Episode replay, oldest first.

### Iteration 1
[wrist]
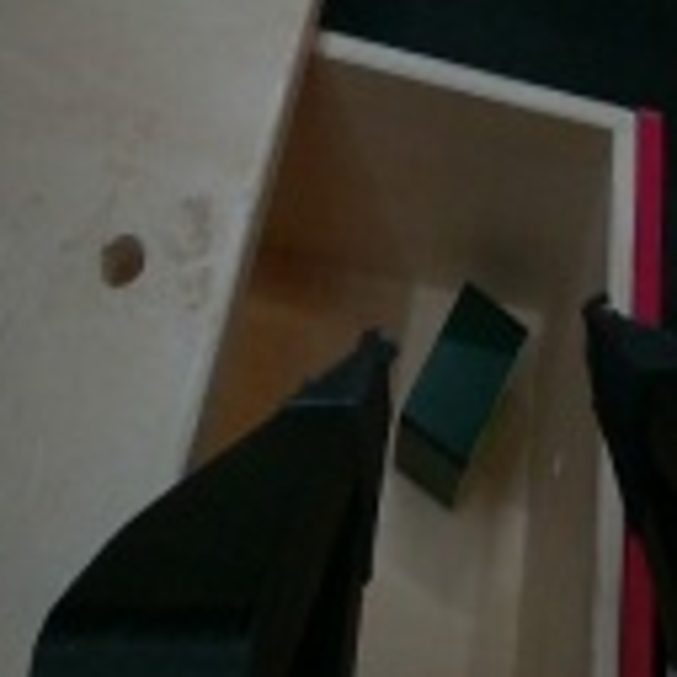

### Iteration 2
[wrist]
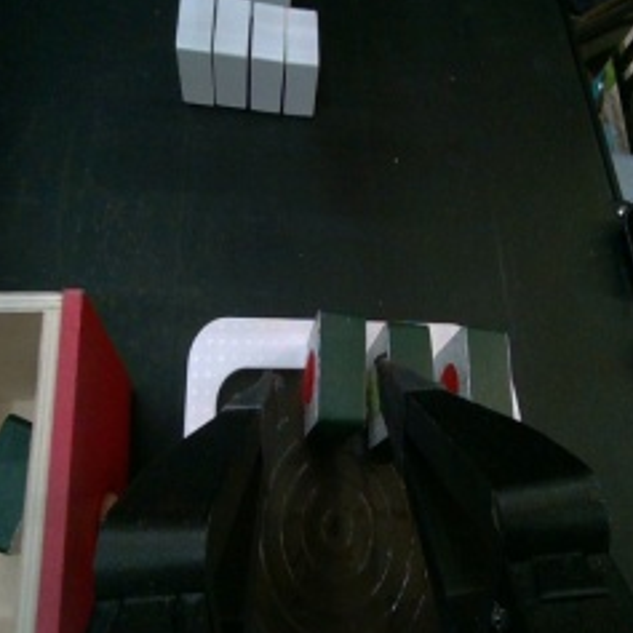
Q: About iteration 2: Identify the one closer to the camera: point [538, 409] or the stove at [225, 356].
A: The stove at [225, 356] is nearer.
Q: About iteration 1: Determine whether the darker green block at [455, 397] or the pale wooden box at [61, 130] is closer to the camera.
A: The pale wooden box, I think.
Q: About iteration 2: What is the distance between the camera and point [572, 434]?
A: It's roughly 10.5 inches from the lens.
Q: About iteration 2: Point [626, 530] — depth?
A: The depth is 10.0 inches.
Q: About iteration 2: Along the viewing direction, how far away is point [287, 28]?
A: I'd say 11.1 inches.
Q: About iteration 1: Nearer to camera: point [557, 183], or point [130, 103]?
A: Point [130, 103], by the look of it.
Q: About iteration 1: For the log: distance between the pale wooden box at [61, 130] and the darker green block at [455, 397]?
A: Somewhere around 4.2 inches.
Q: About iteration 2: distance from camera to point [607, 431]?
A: The camera is 10.6 inches from point [607, 431].
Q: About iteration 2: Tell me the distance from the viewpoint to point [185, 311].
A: 9.9 inches, roughly.
